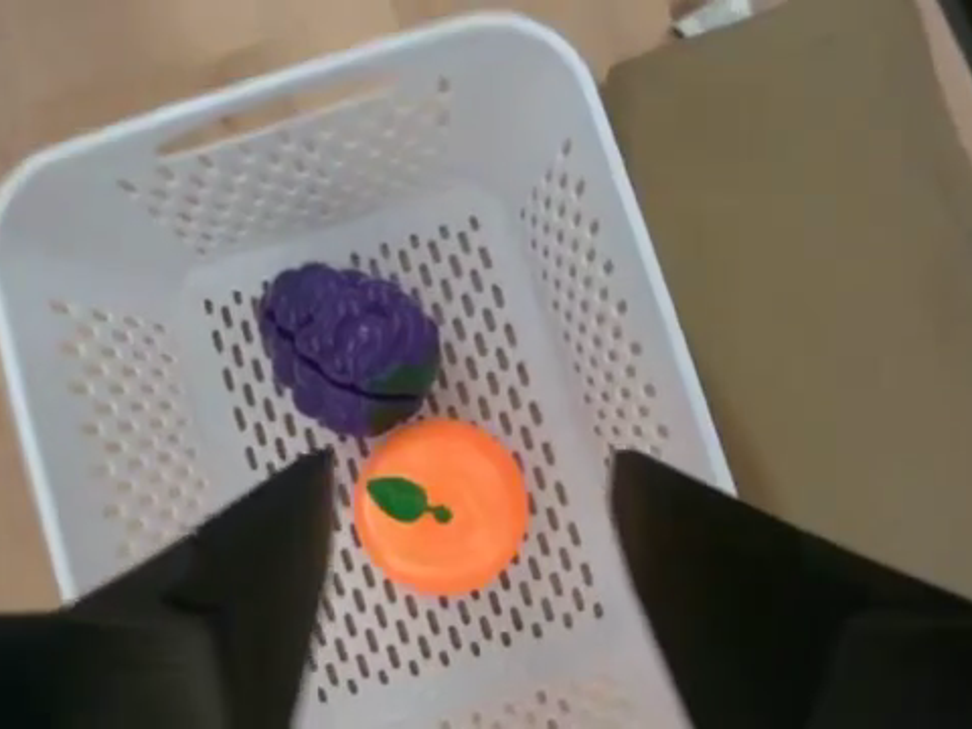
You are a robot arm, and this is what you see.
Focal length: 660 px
- How far is the round orange near (442, 507) from the end of the gripper fingers?
a) 0.075 m
b) 0.160 m
- a
- Which way is the white tupperware near (51, 385) from the fingertips, left or right, and how far?
a) 0.099 m left
b) 0.099 m right
- a
- Is the white tupperware near (51, 385) still farther away than 0.02 m along the line the tool tip is pointing?
a) Yes
b) No
- a
